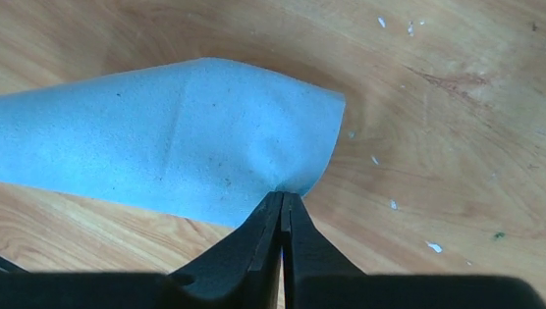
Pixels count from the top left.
* **the spot at (x=354, y=0) range from camera:** 0.152m.
* **depth to the spot at (x=500, y=269):** 0.171m.
* **distance between the spot at (x=89, y=235) and the spot at (x=161, y=254):** 0.043m.
